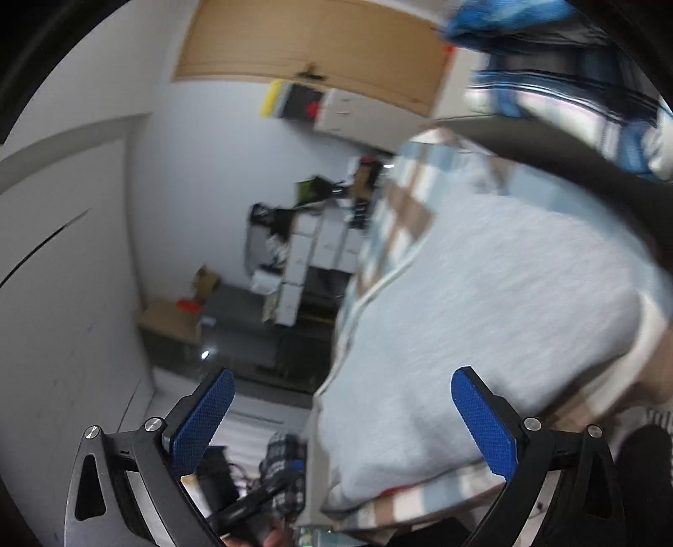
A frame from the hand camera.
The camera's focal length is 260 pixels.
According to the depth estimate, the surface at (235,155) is 165 cm from the camera.
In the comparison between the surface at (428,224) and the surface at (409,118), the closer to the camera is the surface at (428,224).
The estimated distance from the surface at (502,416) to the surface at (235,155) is 209 cm.
